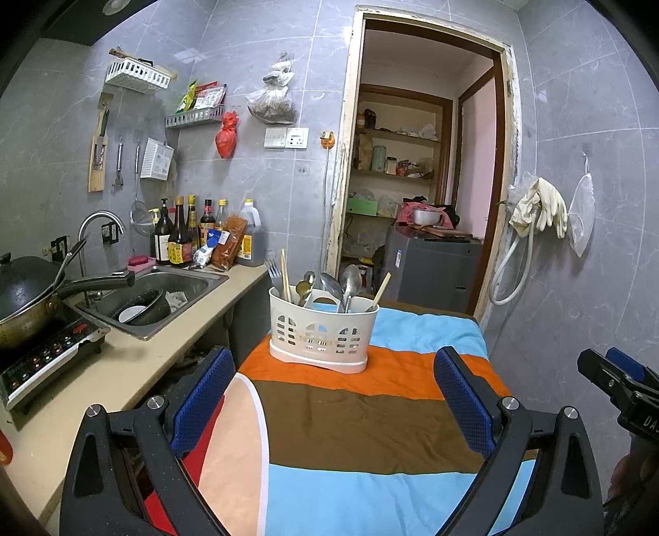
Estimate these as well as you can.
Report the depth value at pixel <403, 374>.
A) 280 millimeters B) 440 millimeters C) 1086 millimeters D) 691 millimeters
B
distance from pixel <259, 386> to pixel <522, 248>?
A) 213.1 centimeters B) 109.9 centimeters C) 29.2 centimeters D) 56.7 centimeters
B
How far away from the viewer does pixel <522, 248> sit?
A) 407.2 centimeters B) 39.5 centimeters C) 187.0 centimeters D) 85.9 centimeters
D
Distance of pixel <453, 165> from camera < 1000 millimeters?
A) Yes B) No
B
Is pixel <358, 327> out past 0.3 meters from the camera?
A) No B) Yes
B
